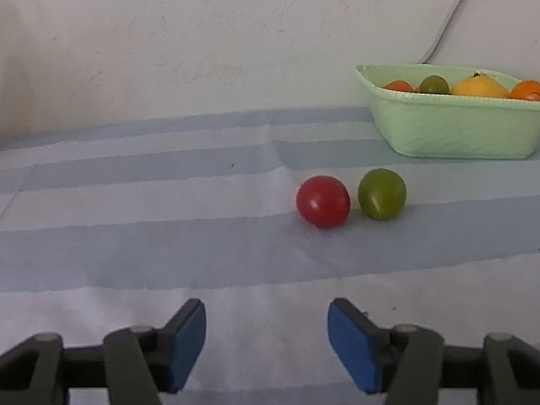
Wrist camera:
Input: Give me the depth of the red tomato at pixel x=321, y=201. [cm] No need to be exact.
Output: about 23 cm
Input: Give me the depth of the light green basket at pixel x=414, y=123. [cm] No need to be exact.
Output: about 31 cm
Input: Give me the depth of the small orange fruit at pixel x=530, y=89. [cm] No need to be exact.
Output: about 29 cm
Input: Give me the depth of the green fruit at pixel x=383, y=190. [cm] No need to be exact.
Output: about 24 cm
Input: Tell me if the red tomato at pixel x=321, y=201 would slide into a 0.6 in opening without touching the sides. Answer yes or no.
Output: no
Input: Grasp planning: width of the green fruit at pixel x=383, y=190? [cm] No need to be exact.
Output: about 3 cm
